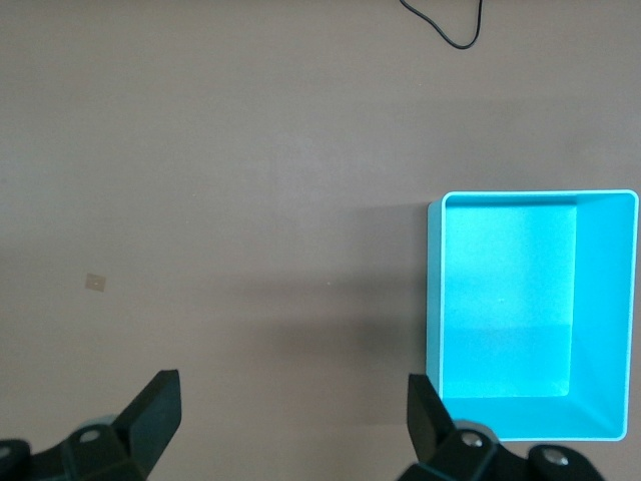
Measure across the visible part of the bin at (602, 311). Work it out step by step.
Physical span ≈ 33.0 cm
Edge pixels: (529, 440), (532, 193)
Span in pixels = √((532 - 529)² + (440 - 193)²) = 247 px
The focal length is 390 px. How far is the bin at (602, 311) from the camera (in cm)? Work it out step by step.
Depth = focal length × physical span / span in pixels = 390 × 33.0 / 247 = 52.1 cm
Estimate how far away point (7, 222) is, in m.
0.579
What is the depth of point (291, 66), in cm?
56.0
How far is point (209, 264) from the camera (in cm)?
58.2
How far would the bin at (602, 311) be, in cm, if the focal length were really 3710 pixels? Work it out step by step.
Depth = focal length × physical span / span in pixels = 3710 × 33.0 / 247 = 495.7 cm
